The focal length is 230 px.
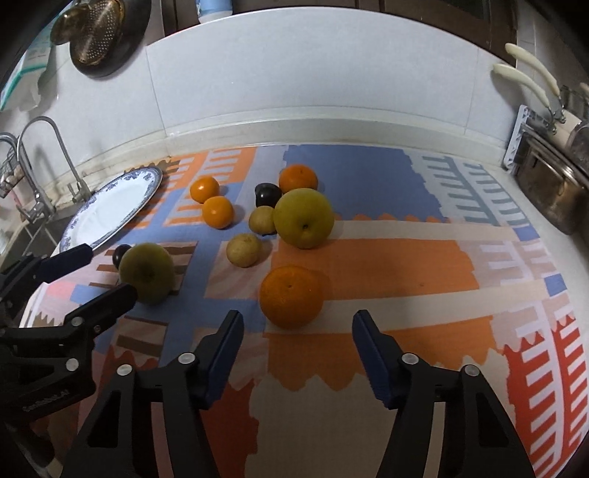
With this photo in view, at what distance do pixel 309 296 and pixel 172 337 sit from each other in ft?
0.351

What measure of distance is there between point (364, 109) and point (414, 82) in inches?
4.22

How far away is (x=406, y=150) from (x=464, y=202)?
13.7 centimetres

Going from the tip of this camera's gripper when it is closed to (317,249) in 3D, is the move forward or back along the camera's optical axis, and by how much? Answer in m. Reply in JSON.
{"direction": "forward", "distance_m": 0.062}

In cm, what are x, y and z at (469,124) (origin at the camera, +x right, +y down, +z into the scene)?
(33.5, -25.1, 29.3)

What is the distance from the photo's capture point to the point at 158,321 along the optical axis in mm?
150

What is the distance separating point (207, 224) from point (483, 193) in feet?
1.244

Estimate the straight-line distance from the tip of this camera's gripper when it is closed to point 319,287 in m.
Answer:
0.021

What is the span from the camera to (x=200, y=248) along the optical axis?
199 mm

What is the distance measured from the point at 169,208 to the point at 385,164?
0.295 meters

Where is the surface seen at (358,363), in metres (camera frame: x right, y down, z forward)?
(0.038, 0.070, 0.127)

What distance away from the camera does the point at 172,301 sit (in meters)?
0.162

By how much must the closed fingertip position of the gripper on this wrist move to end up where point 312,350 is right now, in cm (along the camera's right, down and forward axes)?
(0.8, 2.6, 0.6)

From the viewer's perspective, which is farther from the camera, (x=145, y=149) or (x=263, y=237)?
(x=145, y=149)

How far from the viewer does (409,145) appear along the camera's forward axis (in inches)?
13.28

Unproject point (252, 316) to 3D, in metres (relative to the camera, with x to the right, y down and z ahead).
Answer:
(-0.032, 0.044, 0.153)

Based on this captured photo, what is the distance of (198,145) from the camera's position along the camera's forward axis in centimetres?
35.5

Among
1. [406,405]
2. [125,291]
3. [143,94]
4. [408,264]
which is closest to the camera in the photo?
[406,405]

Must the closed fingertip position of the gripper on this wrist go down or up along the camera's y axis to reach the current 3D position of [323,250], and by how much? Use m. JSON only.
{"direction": "up", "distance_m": 0.038}

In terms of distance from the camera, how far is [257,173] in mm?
283

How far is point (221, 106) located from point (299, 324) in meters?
0.371

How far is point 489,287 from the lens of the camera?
15.1cm

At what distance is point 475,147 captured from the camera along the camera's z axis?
1.026 ft

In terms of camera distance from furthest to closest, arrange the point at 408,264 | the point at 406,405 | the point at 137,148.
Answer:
the point at 137,148 → the point at 408,264 → the point at 406,405

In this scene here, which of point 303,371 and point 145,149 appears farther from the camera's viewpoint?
point 145,149

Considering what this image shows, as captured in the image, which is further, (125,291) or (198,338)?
(198,338)

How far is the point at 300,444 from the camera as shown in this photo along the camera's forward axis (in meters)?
0.095
